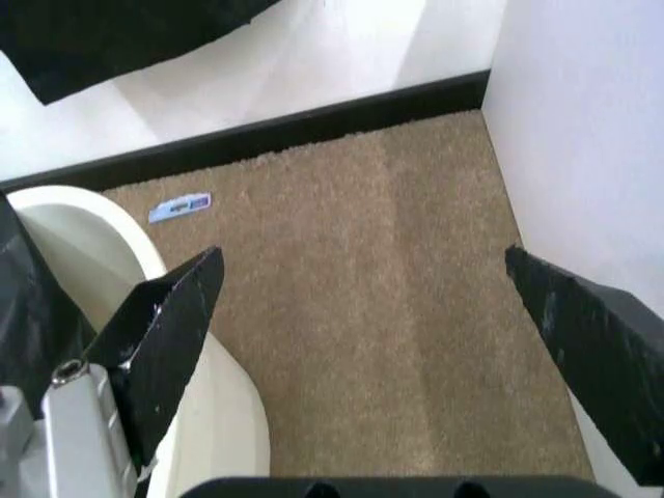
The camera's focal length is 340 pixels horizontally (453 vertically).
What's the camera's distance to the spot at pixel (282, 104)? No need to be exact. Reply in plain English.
From the viewpoint of this photo, the spot at pixel (282, 104) is 48 cm away.
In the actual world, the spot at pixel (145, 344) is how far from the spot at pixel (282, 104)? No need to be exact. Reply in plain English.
The Euclidean distance from the spot at pixel (145, 344) to the spot at pixel (282, 104) measures 44 cm.
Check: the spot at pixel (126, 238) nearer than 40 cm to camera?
Yes.
